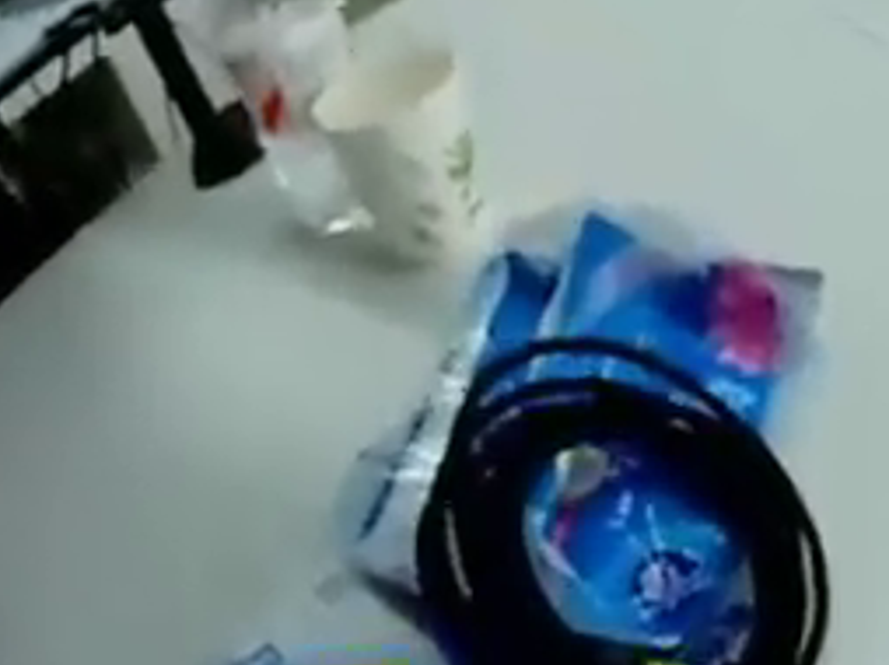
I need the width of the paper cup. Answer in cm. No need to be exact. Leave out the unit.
6
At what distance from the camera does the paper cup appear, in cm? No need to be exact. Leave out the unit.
29
